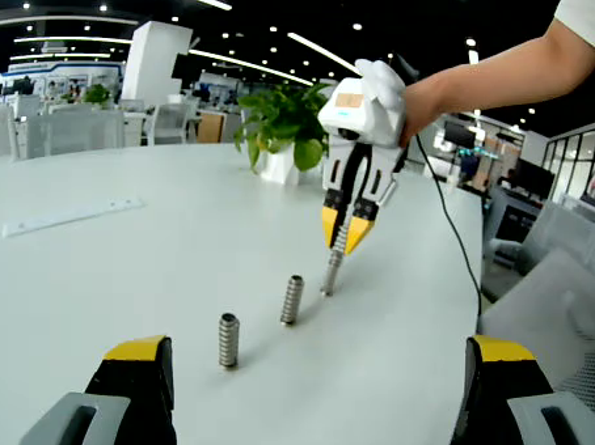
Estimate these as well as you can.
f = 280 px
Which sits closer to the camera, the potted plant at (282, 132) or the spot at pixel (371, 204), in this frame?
The spot at pixel (371, 204) sits closer.

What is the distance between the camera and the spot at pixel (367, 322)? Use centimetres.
Its depth is about 30.6 centimetres.

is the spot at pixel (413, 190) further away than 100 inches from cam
No.

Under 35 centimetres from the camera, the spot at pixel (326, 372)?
Yes.

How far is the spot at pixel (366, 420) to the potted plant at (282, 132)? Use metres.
Roughly 0.627 metres in a straight line.

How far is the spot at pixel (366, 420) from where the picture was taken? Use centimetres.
Depth: 18.3 centimetres.

